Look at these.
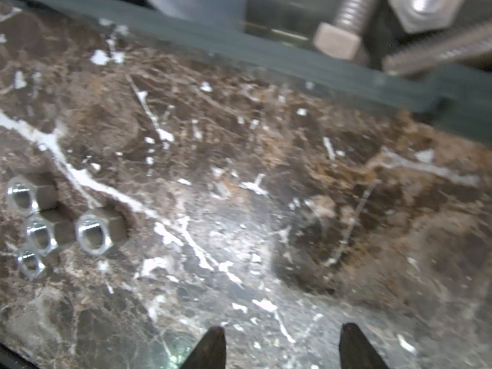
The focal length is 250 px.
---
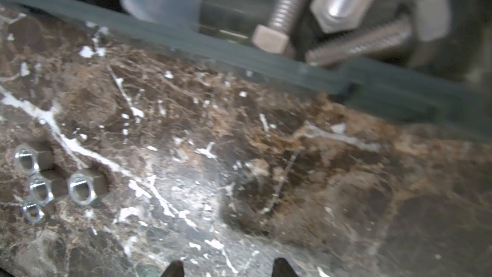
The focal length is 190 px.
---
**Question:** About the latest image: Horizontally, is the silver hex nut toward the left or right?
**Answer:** left

